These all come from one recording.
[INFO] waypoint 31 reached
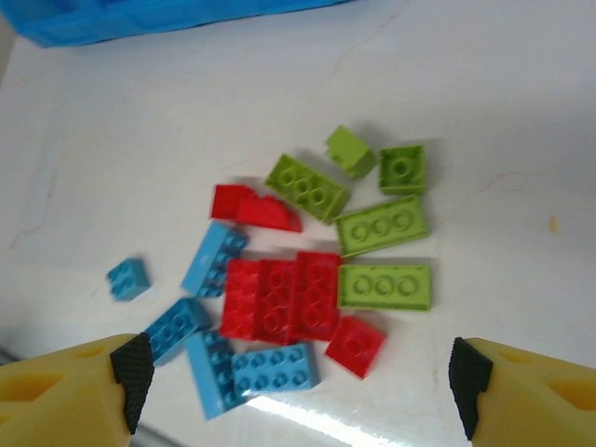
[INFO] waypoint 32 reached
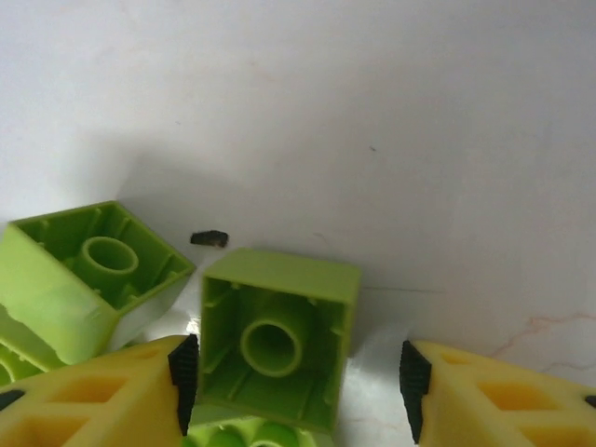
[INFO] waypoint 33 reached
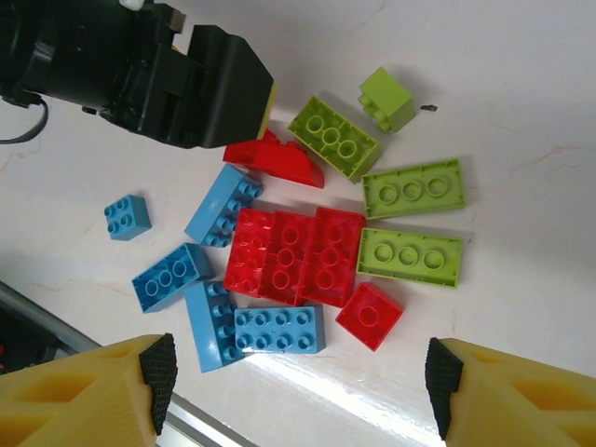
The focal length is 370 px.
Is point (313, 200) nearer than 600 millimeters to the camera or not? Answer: Yes.
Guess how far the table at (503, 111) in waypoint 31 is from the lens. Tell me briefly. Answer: Around 260 millimeters.
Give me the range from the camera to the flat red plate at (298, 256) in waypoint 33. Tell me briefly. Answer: 260 millimeters or so.
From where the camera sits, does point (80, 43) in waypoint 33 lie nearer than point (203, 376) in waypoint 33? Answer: Yes.
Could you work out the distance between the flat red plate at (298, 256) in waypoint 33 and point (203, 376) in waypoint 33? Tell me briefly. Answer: Approximately 134 millimeters.
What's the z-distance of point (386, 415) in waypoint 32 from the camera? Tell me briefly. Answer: 97 millimeters.
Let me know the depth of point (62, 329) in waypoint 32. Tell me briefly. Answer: Roughly 77 millimeters from the viewpoint.
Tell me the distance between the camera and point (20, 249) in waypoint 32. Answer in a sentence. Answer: I'd say 75 millimeters.
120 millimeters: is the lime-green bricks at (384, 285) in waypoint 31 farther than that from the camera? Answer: Yes.
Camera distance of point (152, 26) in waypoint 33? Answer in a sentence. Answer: It's about 173 millimeters away.
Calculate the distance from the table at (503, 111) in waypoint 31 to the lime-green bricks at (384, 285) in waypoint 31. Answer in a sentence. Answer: I get 151 millimeters.
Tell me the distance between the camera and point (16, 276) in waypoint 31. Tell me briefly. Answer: 455 millimeters from the camera.
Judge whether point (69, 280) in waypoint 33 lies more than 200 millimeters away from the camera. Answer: Yes.
